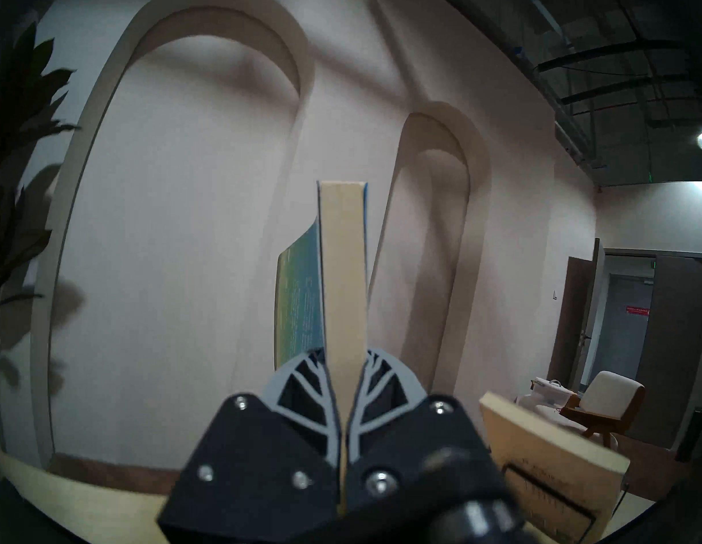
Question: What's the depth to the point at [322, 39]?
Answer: 44.9 inches

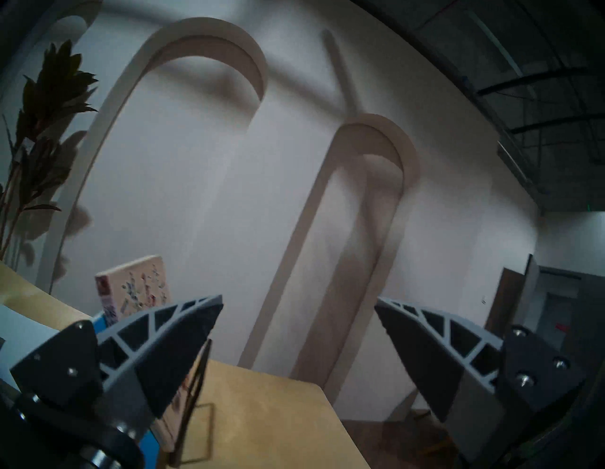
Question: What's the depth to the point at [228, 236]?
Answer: 51.3 inches

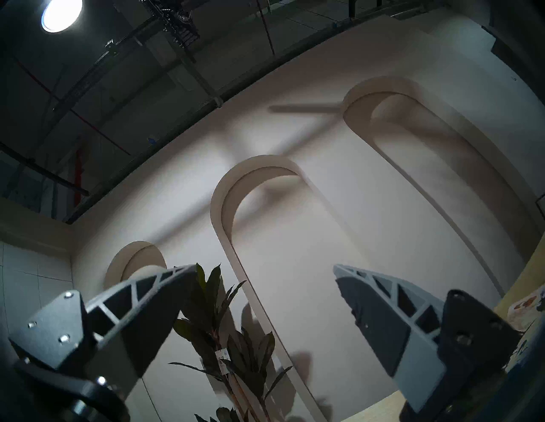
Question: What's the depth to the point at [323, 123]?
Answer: 64.0 inches

